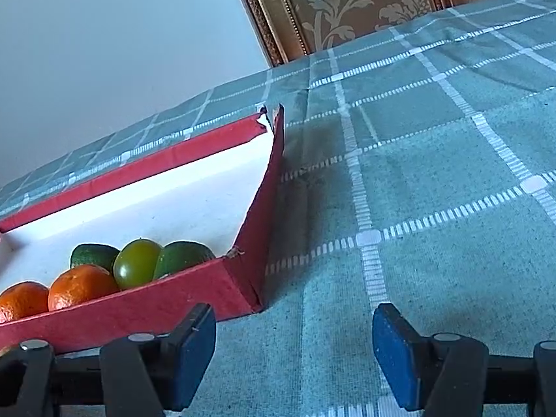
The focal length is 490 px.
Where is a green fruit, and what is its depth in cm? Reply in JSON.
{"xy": [181, 256], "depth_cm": 23.9}
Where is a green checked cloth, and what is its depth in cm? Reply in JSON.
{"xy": [511, 176], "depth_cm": 24.4}
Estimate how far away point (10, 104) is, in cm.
89.0
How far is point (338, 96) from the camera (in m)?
0.466
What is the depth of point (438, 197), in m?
0.257
